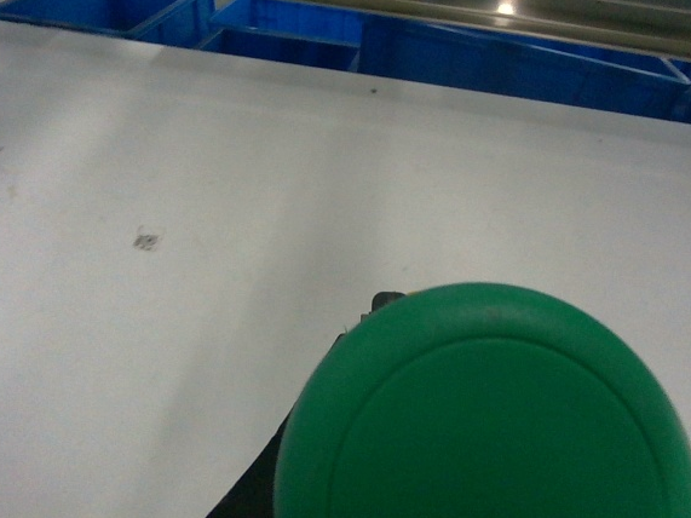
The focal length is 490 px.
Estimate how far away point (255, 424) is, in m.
0.254
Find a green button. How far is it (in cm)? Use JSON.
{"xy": [493, 427], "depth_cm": 6.4}
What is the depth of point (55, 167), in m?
0.371
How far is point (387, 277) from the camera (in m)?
0.323
